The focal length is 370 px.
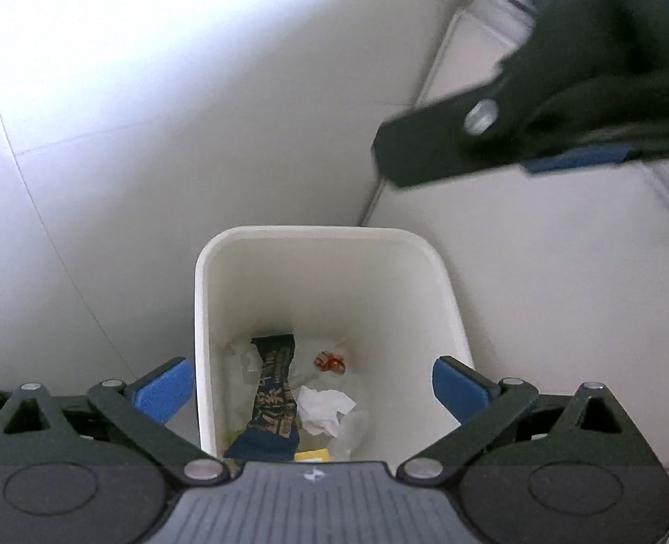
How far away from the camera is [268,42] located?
202 mm

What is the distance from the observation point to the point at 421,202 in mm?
370

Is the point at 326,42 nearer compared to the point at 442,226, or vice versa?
the point at 326,42

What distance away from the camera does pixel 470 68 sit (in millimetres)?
237

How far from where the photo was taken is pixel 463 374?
0.355 ft

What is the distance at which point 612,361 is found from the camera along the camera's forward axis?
19.7 cm

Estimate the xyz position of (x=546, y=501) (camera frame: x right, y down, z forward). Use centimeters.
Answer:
(3.8, 3.9, 4.7)

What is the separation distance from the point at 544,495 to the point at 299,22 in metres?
0.255

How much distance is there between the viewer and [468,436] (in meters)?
0.069

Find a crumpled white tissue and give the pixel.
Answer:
(322, 408)

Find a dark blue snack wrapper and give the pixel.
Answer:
(273,399)

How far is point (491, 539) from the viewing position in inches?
1.68

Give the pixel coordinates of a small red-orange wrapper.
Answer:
[329, 362]

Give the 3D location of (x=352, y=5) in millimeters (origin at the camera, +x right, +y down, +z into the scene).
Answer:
(16, -177, 198)

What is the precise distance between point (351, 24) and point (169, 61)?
0.124 m

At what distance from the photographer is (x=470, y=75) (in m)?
0.241

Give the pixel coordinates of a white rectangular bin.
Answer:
[216,314]

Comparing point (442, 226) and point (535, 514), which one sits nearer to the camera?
point (535, 514)

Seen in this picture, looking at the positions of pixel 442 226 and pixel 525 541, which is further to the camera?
pixel 442 226

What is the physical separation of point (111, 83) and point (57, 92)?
3.6cm

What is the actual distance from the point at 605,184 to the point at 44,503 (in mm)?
277
